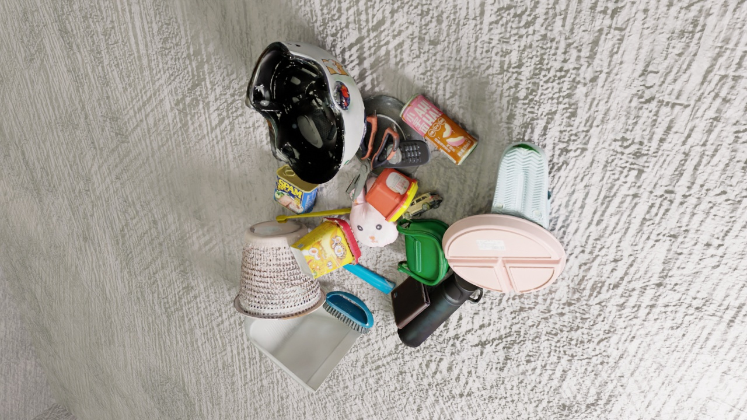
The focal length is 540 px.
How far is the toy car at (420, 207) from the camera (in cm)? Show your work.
Endpoints: (402, 215), (443, 199)
Physical size ≈ 8.8 cm
Size in the image = √((443 − 402)² + (215 − 199)²) = 44 px
Distance from the camera = focal length × physical size ÷ size in the image = 540 × 8.8 ÷ 44 = 108.0 cm
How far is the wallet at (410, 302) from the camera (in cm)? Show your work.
Endpoints: (393, 314), (426, 286)
Physical size ≈ 9.6 cm
Size in the image = √((426 − 393)² + (314 − 286)²) = 43 px
Distance from the camera = focal length × physical size ÷ size in the image = 540 × 9.6 ÷ 43 = 120.6 cm
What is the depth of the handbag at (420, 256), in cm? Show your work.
Endpoints: (427, 218), (427, 285)
Physical size ≈ 14.0 cm
Size in the image = 285 − 218 = 67 px
Distance from the camera = focal length × physical size ÷ size in the image = 540 × 14.0 ÷ 67 = 112.8 cm
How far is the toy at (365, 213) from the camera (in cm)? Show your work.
Endpoints: (366, 180), (395, 240)
Physical size ≈ 14.6 cm
Size in the image = √((395 − 366)² + (240 − 180)²) = 67 px
Distance from the camera = focal length × physical size ÷ size in the image = 540 × 14.6 ÷ 67 = 117.7 cm
